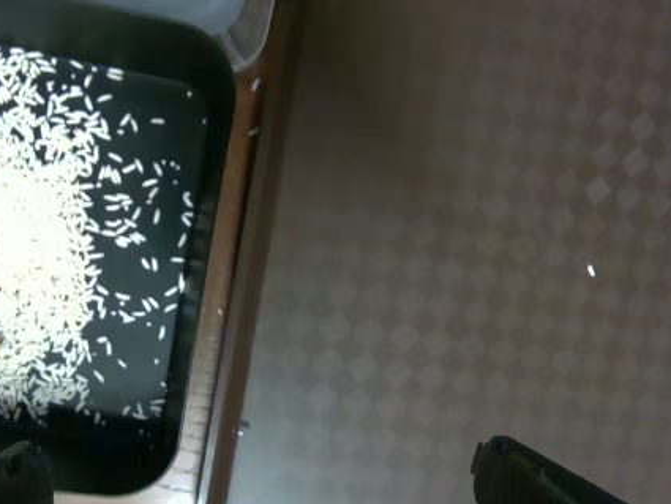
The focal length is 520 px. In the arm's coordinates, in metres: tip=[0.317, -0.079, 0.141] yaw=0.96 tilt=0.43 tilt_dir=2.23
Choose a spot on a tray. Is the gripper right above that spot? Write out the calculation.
Tray: at (109, 447)
Going straight down, the gripper lands at: (215, 342)
Gap right in the image ≈ -0.049 m
Gap up in the image ≈ -0.047 m
Image right, in the arm's axes = (cos(yaw), sin(yaw)) = (cos(0.96), sin(0.96)) = (0.574, 0.819)
Image up, in the arm's axes = (-sin(yaw), cos(yaw)) = (-0.819, 0.574)
Move = gap right × image right + gap up × image up = -0.049 × (0.574, 0.819) + (-0.047) × (-0.819, 0.574) = (0.010, -0.067) m
Target = tip + move = (0.317, -0.079) + (0.010, -0.067) = (0.327, -0.146) m
Distance to move = √(0.010² + (-0.067)²) = 0.068 m
Lined up (within 0.02 m)? 0.068 ≥ 0.02, so no
